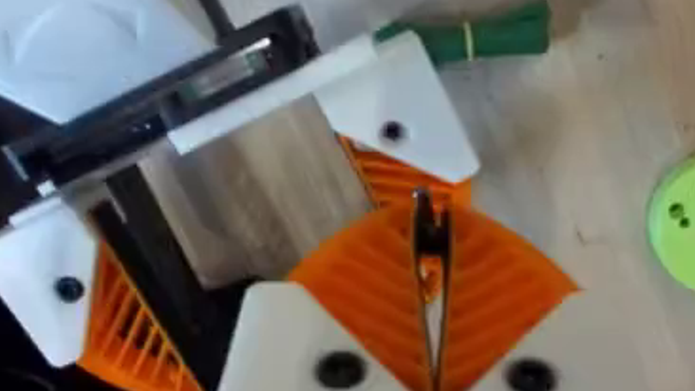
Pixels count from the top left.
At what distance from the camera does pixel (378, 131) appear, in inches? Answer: 9.6
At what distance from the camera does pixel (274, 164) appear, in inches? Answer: 16.9
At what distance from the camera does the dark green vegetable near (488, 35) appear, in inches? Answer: 14.5
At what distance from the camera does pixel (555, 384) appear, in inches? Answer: 5.2
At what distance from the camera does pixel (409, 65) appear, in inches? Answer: 9.3
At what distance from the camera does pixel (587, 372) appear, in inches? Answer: 5.3
